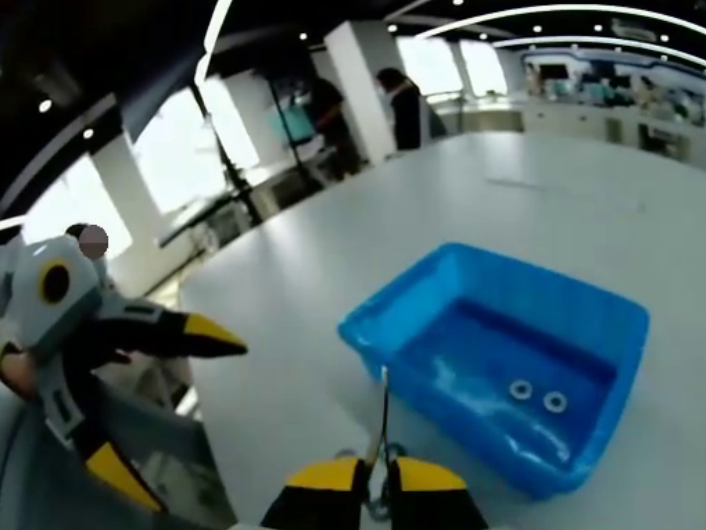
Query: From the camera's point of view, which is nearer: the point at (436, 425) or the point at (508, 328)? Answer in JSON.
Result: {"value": "point at (436, 425)"}
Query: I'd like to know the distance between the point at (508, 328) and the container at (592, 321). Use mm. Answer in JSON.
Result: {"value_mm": 70}
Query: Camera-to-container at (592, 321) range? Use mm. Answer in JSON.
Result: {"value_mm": 142}
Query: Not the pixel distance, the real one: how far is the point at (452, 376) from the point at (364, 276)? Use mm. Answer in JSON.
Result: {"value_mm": 180}
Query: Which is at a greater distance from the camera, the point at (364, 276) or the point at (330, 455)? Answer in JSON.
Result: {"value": "point at (364, 276)"}
